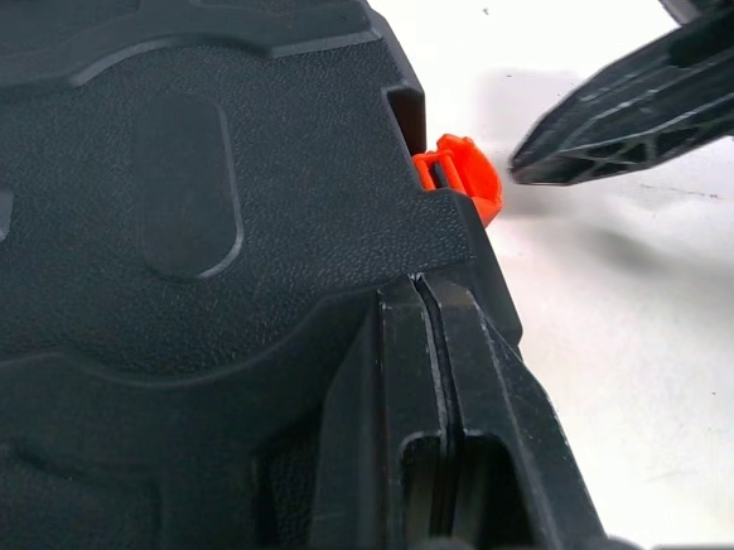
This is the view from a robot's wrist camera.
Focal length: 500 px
What is the depth value of the spot at (85, 536)? Approx. 0.081 m
the depth at the spot at (592, 82)? Approx. 0.145 m
Quick check: how far is the spot at (592, 82) from the spot at (85, 536)? Approx. 0.164 m
how far is it the spot at (333, 413) to the spot at (86, 249) Approx. 0.072 m
nearer the camera? the spot at (204, 138) or the spot at (0, 322) The spot at (0, 322)
Estimate depth: the spot at (333, 413). Approx. 0.064 m
